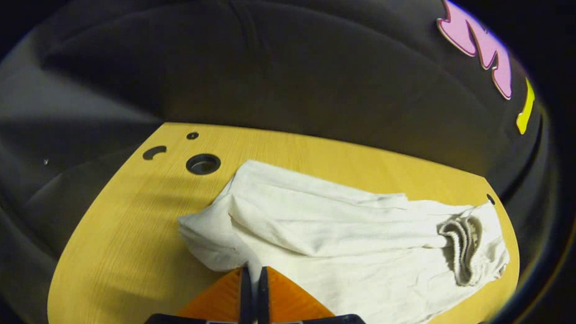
> Along the viewing direction, how far away is point (235, 41)? Roughly is fine.
22 cm
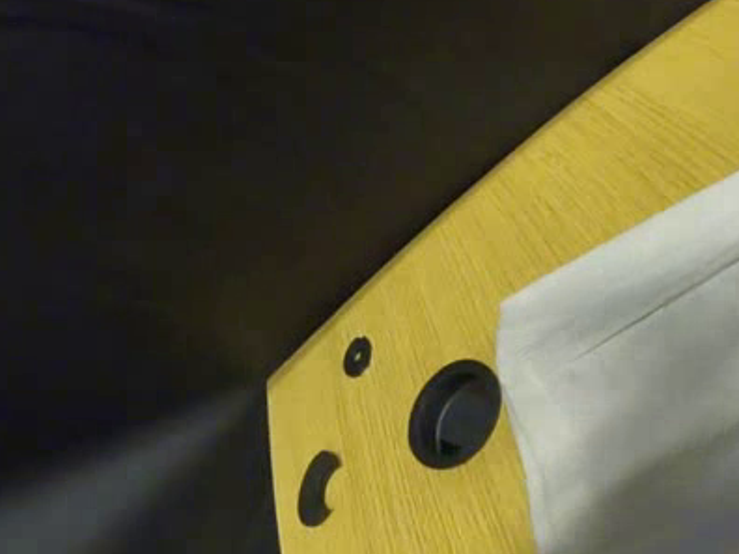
> Along the viewing direction, how far away is point (230, 129)? Roughly is fine.
27 cm
